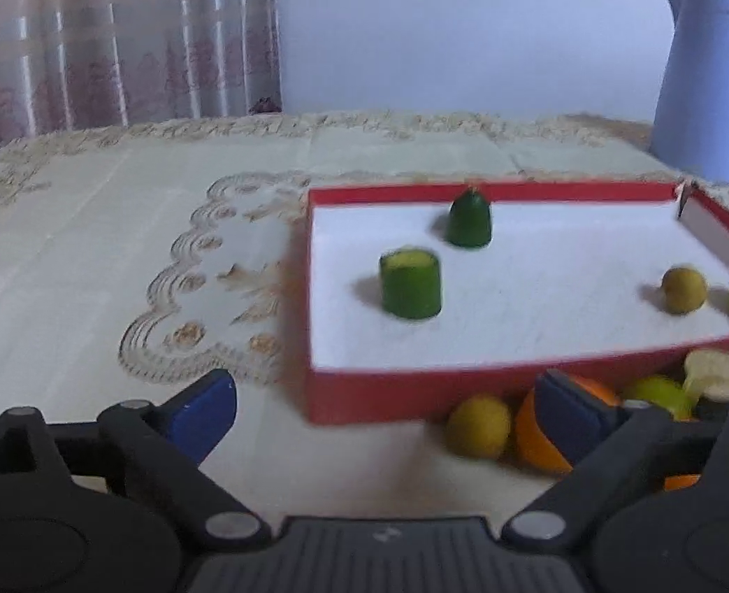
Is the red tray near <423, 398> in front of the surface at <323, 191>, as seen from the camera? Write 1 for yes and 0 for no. 1
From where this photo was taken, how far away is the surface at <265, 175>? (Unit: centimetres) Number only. 46.6
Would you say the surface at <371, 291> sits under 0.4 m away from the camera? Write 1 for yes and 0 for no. 1
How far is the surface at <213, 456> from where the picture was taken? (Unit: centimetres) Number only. 20.4
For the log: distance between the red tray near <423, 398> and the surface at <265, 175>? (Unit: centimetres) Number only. 32.1
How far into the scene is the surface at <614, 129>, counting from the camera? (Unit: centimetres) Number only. 63.2
